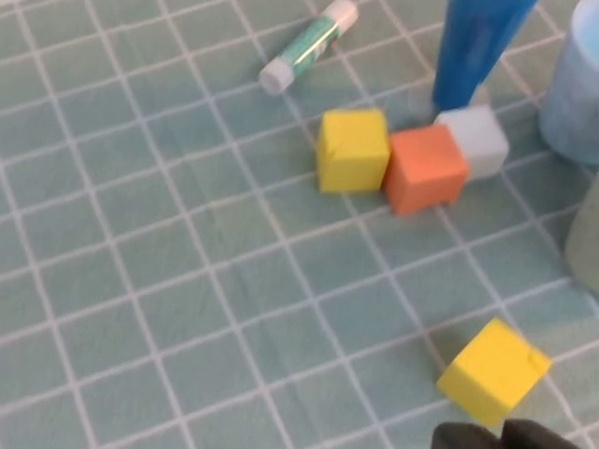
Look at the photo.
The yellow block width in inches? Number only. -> 2.0
